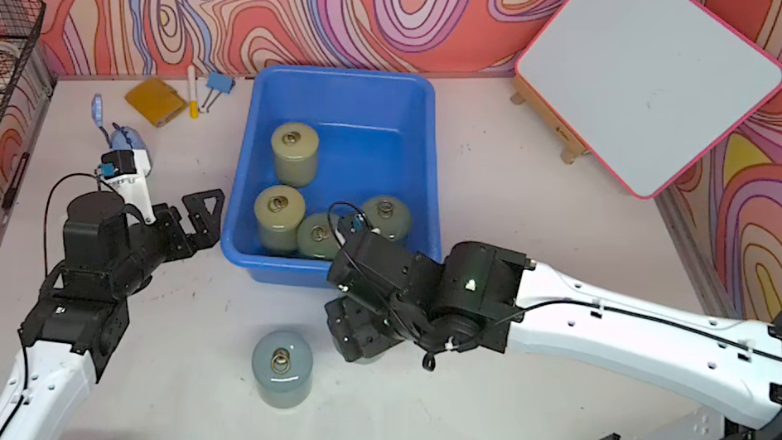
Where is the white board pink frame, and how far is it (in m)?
(649, 90), 0.978 m
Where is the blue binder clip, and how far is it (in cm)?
(217, 84), 120.9 cm
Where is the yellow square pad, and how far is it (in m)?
(155, 99), 1.180 m
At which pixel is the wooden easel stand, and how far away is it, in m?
(525, 91), 1.132 m
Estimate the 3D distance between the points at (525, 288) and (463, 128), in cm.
68.0
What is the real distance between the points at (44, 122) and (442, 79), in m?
0.784
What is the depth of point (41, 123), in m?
1.189
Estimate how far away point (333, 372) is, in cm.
86.0
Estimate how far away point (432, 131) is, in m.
0.985
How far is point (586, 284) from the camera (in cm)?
48.3
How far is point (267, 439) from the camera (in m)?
0.822
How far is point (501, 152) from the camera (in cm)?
111.2
